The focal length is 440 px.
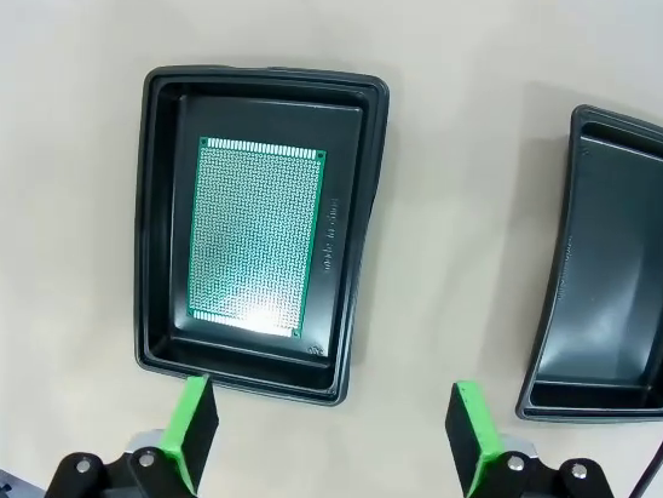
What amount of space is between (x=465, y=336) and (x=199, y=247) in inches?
7.13

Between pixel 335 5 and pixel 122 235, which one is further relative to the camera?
pixel 122 235

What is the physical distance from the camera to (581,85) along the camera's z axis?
0.227 metres

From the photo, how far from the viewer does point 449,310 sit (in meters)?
0.263

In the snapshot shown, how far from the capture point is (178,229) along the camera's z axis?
27.0 centimetres

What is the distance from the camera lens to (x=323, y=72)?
0.219m

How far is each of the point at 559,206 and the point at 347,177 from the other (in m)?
0.133

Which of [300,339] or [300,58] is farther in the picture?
[300,339]

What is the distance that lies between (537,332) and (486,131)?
0.125 m

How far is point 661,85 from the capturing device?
217 mm

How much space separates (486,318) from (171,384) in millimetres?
229

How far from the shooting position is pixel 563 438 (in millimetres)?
271

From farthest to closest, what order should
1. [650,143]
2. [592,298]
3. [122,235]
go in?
[122,235]
[592,298]
[650,143]

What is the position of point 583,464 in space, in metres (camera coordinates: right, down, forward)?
(0.062, 0.052, 0.084)

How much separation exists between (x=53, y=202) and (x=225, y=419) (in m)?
0.210

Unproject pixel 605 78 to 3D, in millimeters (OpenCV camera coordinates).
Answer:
(175, -111, 223)

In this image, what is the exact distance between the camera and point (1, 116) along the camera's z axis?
0.271m

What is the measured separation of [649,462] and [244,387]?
0.344 meters

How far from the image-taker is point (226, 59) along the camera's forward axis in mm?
248

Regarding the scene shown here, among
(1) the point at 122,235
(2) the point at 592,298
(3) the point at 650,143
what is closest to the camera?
(3) the point at 650,143

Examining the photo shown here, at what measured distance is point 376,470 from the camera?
0.958ft

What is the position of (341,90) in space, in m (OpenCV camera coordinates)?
(0.006, -0.085, 0.220)

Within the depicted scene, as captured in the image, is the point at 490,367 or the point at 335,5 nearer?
the point at 335,5
